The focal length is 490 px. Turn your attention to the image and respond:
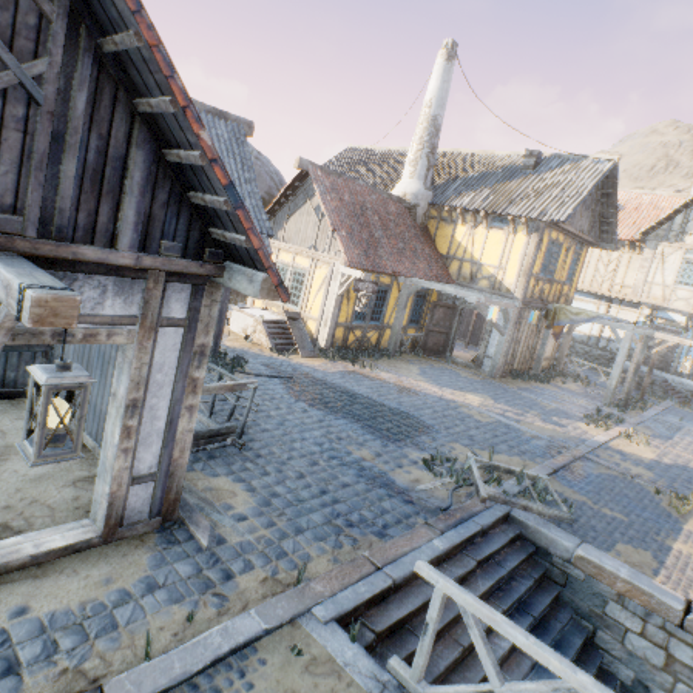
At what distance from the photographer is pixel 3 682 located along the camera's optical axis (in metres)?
3.66

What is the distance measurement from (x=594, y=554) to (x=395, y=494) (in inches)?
118

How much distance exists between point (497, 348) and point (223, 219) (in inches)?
610

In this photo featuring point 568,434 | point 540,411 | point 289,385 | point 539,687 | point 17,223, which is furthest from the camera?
point 540,411

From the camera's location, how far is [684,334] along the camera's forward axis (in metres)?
23.9

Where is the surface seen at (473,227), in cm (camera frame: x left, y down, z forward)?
(-486, -469, 1911)

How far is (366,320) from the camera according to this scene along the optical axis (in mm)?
16875

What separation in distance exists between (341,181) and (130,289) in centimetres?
1322

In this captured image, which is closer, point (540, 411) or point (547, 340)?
point (540, 411)

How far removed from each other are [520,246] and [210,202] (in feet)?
52.2

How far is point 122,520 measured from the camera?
5.33 metres

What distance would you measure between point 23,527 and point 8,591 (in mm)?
928

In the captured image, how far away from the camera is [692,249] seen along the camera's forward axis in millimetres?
23530

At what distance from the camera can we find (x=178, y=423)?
5.45 metres

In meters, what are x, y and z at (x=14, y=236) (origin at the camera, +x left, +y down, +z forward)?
(2.45, -0.82, 3.47)

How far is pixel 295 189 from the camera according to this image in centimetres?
1621

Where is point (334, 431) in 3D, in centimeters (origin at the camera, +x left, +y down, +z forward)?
(27, 161, 983)

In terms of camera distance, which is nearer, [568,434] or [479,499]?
[479,499]

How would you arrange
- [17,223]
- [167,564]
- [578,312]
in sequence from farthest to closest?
[578,312]
[167,564]
[17,223]

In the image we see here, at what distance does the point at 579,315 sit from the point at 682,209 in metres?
9.84

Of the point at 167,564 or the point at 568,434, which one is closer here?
the point at 167,564

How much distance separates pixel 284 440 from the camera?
884 cm

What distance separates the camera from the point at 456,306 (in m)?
19.5
